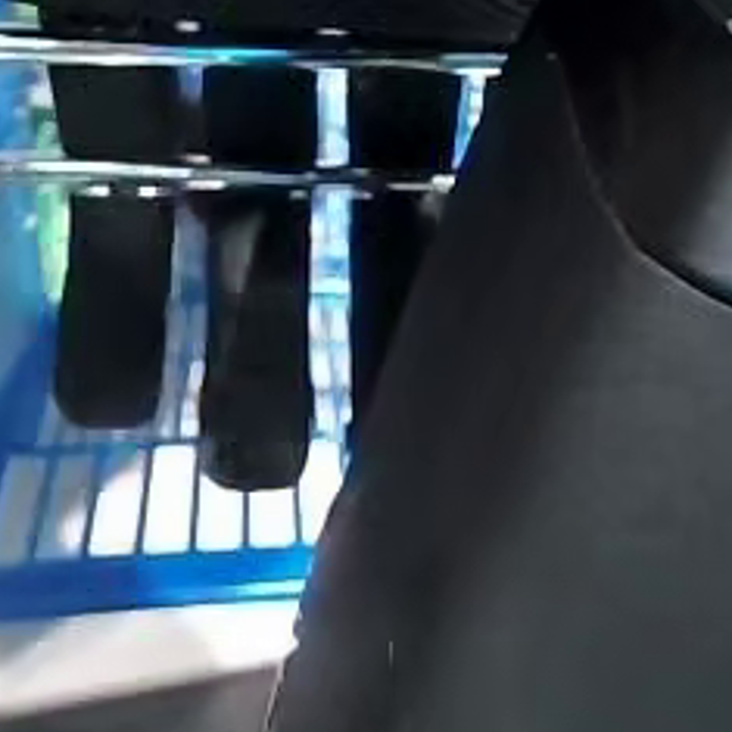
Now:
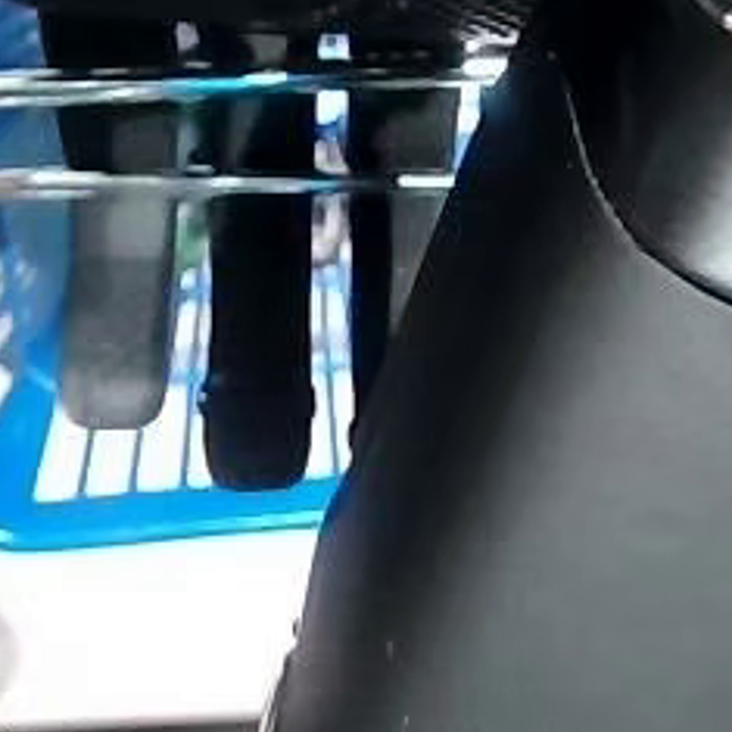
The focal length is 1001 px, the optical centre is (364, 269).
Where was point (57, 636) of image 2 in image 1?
hidden
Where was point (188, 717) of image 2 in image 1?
hidden
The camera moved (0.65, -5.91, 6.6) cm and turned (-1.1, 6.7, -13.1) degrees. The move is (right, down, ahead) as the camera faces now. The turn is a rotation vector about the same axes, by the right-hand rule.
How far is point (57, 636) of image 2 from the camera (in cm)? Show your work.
Same point in image 1: hidden, so can't triangulate
Depth by eye ≈ 63.9 cm
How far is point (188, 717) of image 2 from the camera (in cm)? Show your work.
Same point in image 1: hidden, so can't triangulate
Depth by eye ≈ 69.7 cm
